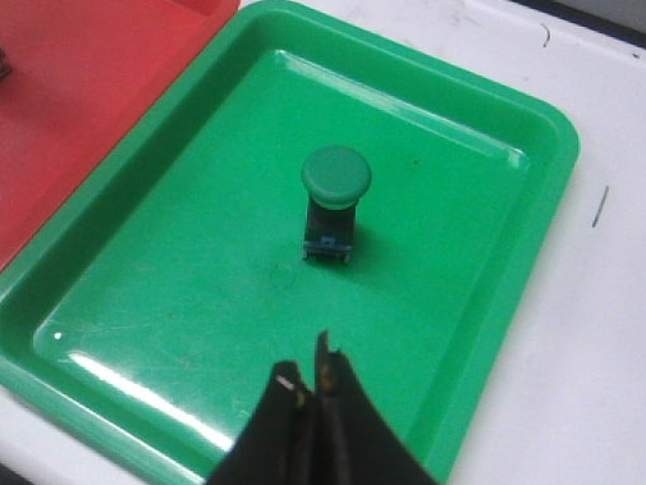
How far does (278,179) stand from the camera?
0.425 metres

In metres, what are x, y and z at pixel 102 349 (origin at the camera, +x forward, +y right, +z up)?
(0.357, -0.126, -0.061)

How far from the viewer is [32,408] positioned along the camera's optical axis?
337mm

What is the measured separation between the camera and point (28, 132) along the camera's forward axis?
0.428m

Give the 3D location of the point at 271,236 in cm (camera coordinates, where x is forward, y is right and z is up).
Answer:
(40.3, -3.3, 0.4)

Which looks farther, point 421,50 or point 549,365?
point 421,50

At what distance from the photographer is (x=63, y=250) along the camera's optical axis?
364 mm

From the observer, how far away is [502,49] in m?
0.506

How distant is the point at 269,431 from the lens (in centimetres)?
8.6

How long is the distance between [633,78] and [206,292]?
0.367m

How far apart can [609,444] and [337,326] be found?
162 mm

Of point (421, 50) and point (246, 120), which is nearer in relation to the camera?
point (246, 120)

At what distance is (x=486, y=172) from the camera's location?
0.441 metres

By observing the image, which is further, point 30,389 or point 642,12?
point 642,12

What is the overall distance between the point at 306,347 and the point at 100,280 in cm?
13.1

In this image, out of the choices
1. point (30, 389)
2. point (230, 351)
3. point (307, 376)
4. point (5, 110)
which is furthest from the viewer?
point (5, 110)

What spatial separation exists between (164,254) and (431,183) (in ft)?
0.605

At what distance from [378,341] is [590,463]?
0.129 meters

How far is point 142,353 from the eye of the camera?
0.358 m

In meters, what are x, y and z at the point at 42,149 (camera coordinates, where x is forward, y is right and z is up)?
(0.422, -0.190, 0.063)

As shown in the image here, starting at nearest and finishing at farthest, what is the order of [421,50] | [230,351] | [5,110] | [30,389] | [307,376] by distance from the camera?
[307,376] → [30,389] → [230,351] → [5,110] → [421,50]

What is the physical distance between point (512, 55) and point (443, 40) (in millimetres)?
55

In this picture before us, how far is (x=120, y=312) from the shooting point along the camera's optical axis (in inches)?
14.52
